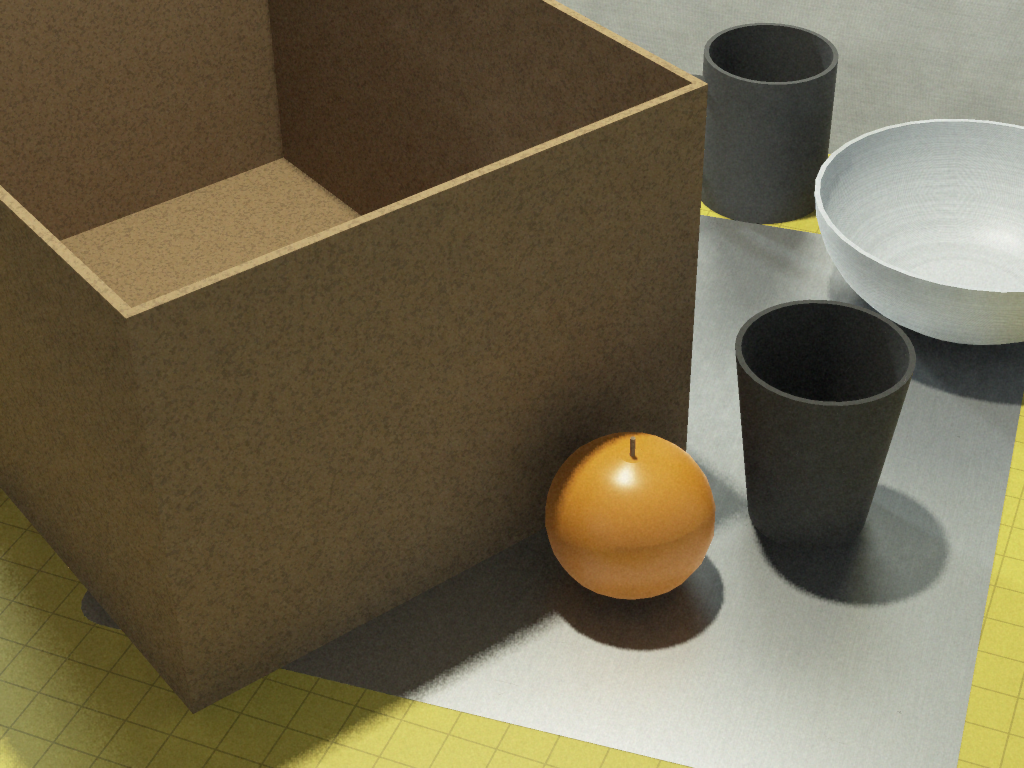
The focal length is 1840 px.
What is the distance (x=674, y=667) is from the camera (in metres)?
0.854

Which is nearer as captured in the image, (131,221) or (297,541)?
(297,541)

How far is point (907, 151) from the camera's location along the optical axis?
3.684 feet

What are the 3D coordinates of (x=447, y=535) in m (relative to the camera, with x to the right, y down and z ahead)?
(-0.031, 0.073, 0.886)

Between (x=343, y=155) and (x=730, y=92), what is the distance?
0.801ft

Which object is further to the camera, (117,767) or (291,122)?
(291,122)

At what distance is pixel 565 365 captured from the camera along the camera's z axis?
0.879 meters

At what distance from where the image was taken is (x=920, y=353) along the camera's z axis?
1.047 metres

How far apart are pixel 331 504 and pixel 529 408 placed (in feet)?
0.370

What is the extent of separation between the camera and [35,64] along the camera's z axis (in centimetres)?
107.5

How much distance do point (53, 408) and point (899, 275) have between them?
452 mm

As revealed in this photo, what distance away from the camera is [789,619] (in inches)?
34.57

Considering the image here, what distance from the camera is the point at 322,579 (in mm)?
845

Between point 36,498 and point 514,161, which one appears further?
point 36,498

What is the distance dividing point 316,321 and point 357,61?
1.210 ft

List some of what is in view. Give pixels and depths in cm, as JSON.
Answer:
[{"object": "cup", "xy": [814, 441], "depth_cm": 86.3}]

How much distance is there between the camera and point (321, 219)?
1.162 m

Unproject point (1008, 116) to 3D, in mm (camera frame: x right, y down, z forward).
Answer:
(394, -212, 1455)
